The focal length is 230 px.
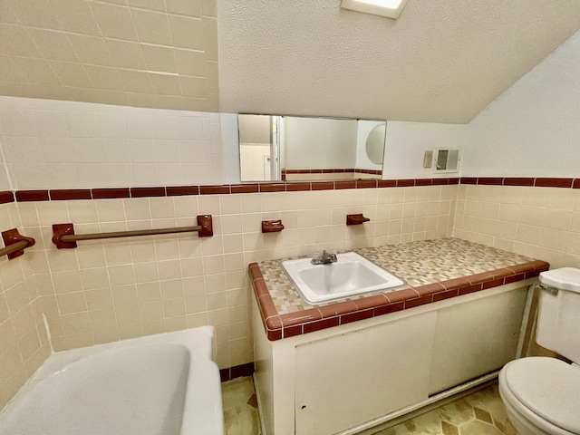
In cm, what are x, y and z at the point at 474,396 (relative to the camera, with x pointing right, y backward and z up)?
(108, -137, -104)

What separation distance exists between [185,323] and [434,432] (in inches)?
55.5

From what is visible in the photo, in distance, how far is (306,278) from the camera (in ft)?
4.34

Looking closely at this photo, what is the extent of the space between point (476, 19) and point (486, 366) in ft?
5.71

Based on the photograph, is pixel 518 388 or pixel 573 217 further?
pixel 573 217

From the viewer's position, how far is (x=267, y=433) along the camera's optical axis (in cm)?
110

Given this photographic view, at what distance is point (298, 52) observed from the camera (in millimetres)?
949

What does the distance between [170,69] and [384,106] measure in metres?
1.09

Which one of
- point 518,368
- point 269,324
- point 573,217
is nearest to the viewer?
point 269,324

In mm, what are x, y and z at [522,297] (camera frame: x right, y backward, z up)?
(1314, -1324, -453)

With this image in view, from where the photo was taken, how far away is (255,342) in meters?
1.36

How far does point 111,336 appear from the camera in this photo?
4.00ft

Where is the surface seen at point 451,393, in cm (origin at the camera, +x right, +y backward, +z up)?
(88, -128, -96)

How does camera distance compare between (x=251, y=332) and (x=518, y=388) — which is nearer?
(x=518, y=388)

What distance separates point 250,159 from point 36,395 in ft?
4.40

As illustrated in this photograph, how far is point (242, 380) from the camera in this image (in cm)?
148

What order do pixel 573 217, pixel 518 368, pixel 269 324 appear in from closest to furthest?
pixel 269 324 < pixel 518 368 < pixel 573 217

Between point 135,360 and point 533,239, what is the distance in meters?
2.27

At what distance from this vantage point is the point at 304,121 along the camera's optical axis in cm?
137

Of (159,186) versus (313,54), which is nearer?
(313,54)

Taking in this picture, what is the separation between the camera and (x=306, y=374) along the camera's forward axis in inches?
37.2

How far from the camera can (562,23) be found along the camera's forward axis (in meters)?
1.06

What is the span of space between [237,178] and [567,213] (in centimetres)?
176
